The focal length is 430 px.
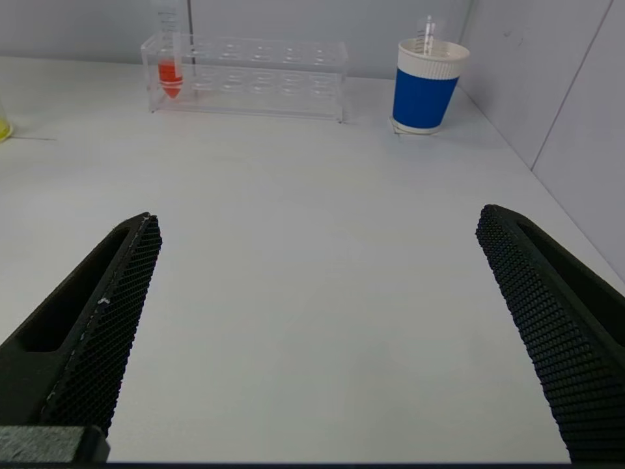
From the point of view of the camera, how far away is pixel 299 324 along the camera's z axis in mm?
270

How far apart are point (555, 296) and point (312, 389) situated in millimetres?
168

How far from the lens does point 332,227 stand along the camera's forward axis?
0.354 meters

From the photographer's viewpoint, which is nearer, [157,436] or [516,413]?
[157,436]

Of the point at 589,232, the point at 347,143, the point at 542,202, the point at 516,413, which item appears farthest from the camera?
the point at 347,143

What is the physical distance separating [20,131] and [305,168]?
1.026 feet

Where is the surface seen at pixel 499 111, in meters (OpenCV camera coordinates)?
(0.230, -0.152, 0.540)

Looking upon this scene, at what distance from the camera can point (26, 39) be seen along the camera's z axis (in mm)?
624

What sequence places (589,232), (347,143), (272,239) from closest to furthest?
(272,239) → (589,232) → (347,143)

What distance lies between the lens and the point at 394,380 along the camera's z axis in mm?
245

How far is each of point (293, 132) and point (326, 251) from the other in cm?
21.0

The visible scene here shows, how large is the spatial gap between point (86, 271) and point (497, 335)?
25.7cm

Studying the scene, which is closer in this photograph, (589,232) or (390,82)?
(589,232)

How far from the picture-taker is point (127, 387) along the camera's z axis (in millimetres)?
223

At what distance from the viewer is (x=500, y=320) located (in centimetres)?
29.0

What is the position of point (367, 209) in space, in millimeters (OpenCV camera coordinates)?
(48, -22, 380)

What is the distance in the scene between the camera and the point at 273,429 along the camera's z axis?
214 mm

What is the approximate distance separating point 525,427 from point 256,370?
0.147 metres

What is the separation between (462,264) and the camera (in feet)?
1.088

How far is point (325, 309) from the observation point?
0.923 feet

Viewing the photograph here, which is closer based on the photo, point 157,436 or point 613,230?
point 157,436

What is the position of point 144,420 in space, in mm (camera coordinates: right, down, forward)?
(-86, 95, 210)
